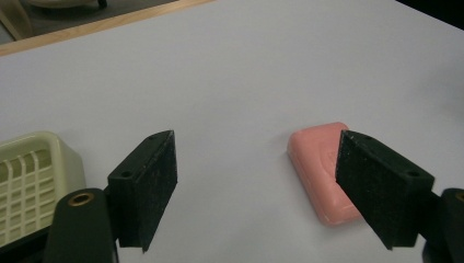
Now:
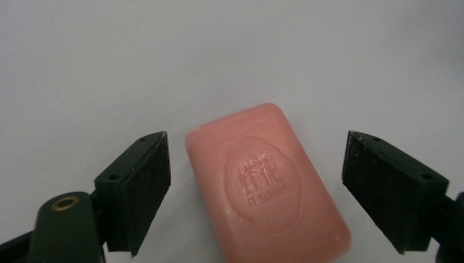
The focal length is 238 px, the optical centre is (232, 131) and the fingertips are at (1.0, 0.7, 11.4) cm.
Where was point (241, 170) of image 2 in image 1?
[329, 154]
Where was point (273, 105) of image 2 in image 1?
[342, 123]
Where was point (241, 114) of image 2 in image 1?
[324, 125]
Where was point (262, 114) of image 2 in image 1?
[337, 127]
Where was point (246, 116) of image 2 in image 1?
[328, 127]
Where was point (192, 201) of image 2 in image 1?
[287, 174]
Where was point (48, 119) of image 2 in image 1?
[189, 120]
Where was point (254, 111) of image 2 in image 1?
[332, 124]
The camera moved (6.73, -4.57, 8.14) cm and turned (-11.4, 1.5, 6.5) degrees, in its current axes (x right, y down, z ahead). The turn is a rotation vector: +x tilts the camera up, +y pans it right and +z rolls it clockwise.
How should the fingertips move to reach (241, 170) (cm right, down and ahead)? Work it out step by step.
Match in image 1: (329, 154)
Lens distortion: small
Corrected for the turn = (329, 154) rotated by (11.4, -1.5, -6.5) degrees = (322, 96)
Parallax in x = 322 - 241 = 81 px
Pixels from centre = 322 - 232 = 90 px
Depth = (focal length * move right - pixels from centre * move ahead) / parallax = (238 * 6.73 - 90 * 8.14) / 81 = (1601.74 - 732.6) / 81 = 869.14 / 81 = 10.7 cm
Right of the camera = (x - centre x) * depth / focal length = (241 - 232) * 10.7 / 238 = 0.4 cm
Down from the camera = (y - centre y) * depth / focal length = (170 - 131) * 10.7 / 238 = 1.8 cm
From the fingertips = (right, down, depth) - fingertips = (0.4, 1.8, 10.7) - (1.0, 0.7, 11.4) = (-0.6, 1.1, -0.7) cm
Would the fingertips close on that exact spot? yes
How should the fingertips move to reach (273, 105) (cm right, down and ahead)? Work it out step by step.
Match in image 1: (342, 123)
Lens distortion: small
Corrected for the turn = (342, 123) rotated by (11.4, -1.5, -6.5) degrees = (334, 63)
Parallax in x = 334 - 273 = 61 px
Pixels from centre = 334 - 232 = 102 px
Depth = (focal length * move right - pixels from centre * move ahead) / parallax = (238 * 6.73 - 102 * 8.14) / 61 = (1601.74 - 830.28) / 61 = 771.46 / 61 = 12.6 cm
Right of the camera = (x - centre x) * depth / focal length = (273 - 232) * 12.6 / 238 = 2.2 cm
Down from the camera = (y - centre y) * depth / focal length = (105 - 131) * 12.6 / 238 = -1.4 cm
From the fingertips = (right, down, depth) - fingertips = (2.2, -1.4, 12.6) - (1.0, 0.7, 11.4) = (1.2, -2.1, 1.2) cm
Would the fingertips close on that exact spot? no
